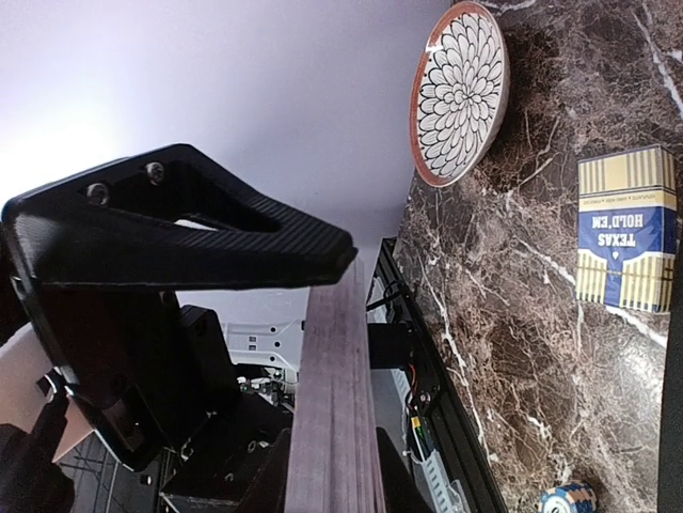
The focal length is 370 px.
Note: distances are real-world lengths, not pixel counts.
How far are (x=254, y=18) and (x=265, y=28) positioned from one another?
0.83 inches

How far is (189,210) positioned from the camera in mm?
108

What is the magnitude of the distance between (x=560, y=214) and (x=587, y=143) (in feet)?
0.19

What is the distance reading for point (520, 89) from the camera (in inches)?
10.98

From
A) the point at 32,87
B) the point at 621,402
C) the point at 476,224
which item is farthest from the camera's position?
the point at 32,87

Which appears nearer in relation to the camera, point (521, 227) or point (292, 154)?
point (521, 227)

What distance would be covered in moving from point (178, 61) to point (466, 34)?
38.2 centimetres

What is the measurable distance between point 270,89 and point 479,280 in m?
0.38

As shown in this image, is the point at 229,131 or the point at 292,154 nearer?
the point at 229,131

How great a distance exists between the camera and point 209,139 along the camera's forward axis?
508mm

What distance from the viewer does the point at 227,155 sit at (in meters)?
0.53

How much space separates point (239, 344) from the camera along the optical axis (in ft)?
1.34

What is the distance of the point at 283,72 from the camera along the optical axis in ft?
1.54

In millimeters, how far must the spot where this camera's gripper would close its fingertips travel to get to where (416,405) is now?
397

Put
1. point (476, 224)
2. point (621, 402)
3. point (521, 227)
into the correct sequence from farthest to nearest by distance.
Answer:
point (476, 224) > point (521, 227) > point (621, 402)

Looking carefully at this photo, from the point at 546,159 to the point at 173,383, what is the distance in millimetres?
293

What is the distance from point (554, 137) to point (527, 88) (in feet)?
0.20

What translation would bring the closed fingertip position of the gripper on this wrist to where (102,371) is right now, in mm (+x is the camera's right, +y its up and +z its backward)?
(-72, 16, -2)

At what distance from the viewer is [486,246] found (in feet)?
1.11

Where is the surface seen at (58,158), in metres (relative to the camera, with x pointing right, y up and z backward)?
(-0.454, 0.163, -0.475)

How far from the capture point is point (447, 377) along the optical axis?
38.7cm

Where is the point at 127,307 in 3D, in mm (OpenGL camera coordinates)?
(-66, -16, -105)

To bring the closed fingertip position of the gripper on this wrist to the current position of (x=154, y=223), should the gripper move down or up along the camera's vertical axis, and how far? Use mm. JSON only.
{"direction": "up", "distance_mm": 59}

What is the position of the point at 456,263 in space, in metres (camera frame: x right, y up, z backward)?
(0.139, -0.007, -0.393)

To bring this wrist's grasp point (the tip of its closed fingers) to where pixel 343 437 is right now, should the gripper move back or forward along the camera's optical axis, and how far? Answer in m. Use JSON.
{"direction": "back", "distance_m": 0.030}

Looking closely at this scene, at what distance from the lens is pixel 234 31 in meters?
0.43

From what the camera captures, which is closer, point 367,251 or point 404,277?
point 404,277
